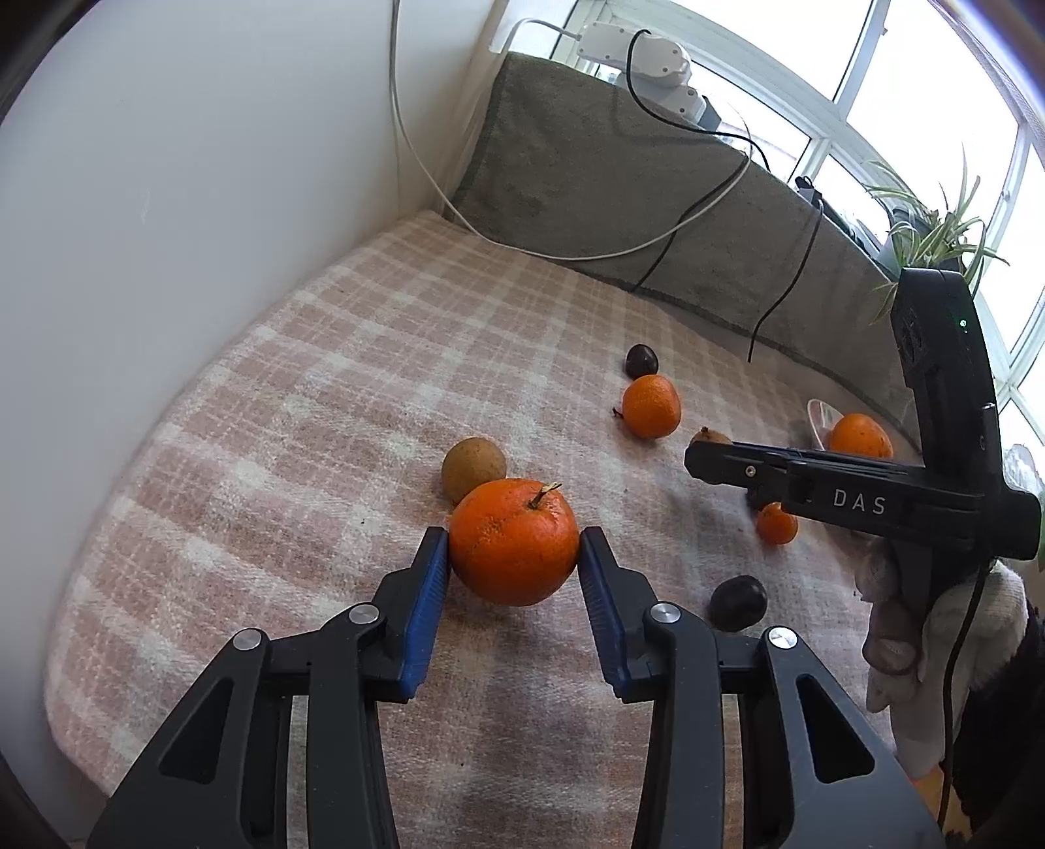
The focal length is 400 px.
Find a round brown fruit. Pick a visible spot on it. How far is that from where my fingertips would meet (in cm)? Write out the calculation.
Where the fingertips would meet: pixel (514, 539), depth ≈ 13.1 cm
Round brown fruit: pixel (474, 467), depth ≈ 15.1 cm
Forward = object depth - fingertip depth = 15.1 - 13.1 = 2.0 cm
Right of the fingertips ≈ -1.5 cm
Down from the fingertips ≈ -2.2 cm
Total distance = sqrt(forward^2 + right^2 + down^2) = sqrt(2.0^2 + (-1.5)^2 + (-2.2)^2) = 3.3 cm
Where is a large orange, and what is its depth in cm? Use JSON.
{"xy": [503, 556], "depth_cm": 10.5}
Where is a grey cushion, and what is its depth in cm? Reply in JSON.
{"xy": [588, 170], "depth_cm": 32.2}
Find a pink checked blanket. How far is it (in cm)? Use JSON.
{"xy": [340, 366], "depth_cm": 18.5}
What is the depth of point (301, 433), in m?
0.152
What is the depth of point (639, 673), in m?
0.065
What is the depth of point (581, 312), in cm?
31.2
